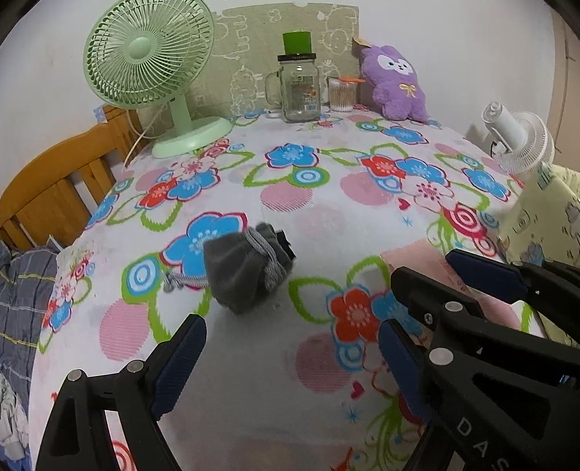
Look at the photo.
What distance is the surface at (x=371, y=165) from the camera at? 283 mm.
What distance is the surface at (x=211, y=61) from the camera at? 420 mm.
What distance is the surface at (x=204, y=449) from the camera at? 88 mm.
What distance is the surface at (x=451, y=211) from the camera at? 212 mm.
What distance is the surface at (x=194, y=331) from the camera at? 94 mm.
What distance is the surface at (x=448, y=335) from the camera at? 60 mm.
